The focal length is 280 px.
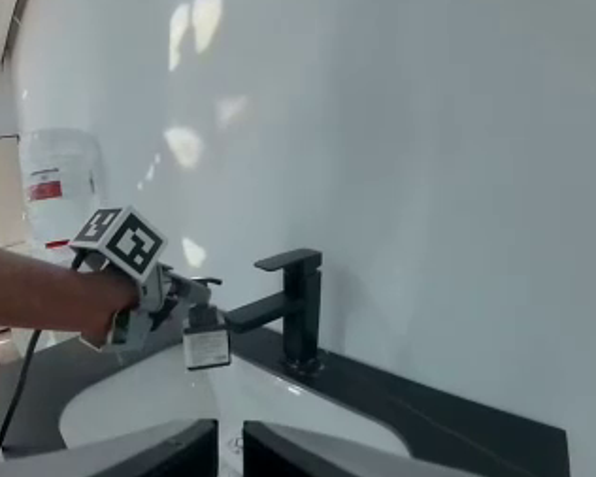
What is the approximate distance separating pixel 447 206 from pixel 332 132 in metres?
0.183

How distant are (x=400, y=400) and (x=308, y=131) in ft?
1.333

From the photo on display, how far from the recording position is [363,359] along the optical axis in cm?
44.0

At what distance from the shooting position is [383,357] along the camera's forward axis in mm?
420

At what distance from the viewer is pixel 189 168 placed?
59.3 cm

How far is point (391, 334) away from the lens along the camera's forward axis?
1.348ft

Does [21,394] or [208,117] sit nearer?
[21,394]

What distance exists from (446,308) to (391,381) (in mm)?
134

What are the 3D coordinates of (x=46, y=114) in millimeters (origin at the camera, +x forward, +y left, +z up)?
(1210, 1402, 793)

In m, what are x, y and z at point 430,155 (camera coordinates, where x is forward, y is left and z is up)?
(0.349, -0.165, 0.103)

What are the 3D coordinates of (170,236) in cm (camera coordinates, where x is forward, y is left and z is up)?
(68.3, 32.4, 1.0)

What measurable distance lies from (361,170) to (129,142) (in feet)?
2.212

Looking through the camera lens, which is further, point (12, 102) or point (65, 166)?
point (12, 102)

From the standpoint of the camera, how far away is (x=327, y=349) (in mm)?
476

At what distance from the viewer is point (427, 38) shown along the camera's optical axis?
319 mm

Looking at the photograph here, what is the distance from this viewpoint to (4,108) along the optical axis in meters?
1.964

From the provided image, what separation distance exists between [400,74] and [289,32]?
18.9cm

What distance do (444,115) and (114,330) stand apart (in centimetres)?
46.0

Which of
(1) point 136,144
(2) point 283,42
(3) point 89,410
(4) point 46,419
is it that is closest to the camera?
(4) point 46,419

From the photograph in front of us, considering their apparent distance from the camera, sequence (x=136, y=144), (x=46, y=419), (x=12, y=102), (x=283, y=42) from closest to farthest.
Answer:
1. (x=46, y=419)
2. (x=283, y=42)
3. (x=136, y=144)
4. (x=12, y=102)

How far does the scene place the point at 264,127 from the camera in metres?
0.470

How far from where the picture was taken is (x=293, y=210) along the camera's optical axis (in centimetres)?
47.2

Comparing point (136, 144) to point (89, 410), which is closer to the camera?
point (89, 410)
